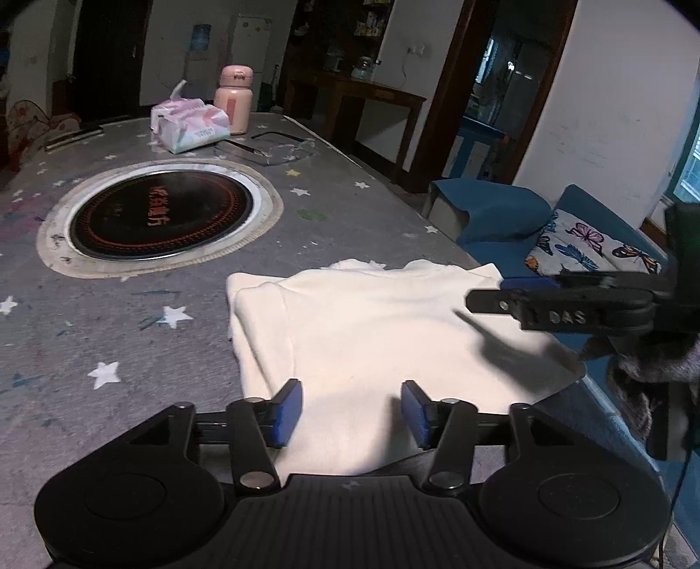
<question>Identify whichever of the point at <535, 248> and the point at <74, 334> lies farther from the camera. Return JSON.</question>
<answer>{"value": "point at <535, 248>"}</answer>
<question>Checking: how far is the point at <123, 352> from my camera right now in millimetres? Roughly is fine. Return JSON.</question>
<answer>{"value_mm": 174}</answer>
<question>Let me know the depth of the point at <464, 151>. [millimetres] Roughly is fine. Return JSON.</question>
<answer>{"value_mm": 2689}</answer>
